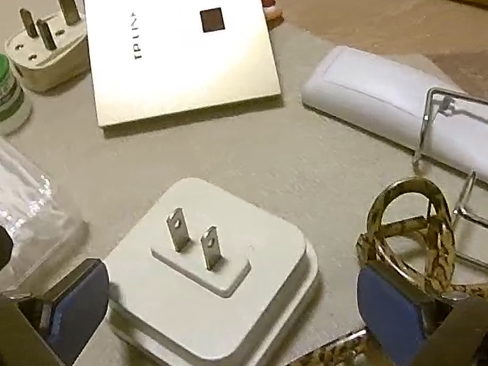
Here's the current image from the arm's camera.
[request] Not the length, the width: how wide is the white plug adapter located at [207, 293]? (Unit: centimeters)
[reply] 6 cm
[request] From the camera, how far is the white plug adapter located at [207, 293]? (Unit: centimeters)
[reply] 16 cm
